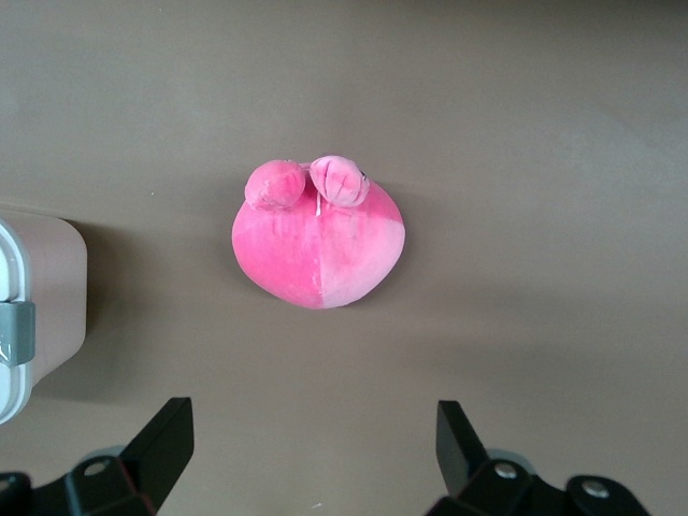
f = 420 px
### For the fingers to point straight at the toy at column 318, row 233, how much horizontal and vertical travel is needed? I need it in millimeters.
Correction is 14mm left and 57mm up.

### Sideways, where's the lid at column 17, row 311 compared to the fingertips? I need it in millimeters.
Approximately 305mm left.

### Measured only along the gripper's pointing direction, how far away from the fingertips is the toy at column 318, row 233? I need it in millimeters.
About 240mm along the axis.

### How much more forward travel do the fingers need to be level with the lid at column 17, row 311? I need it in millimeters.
Around 237mm forward.

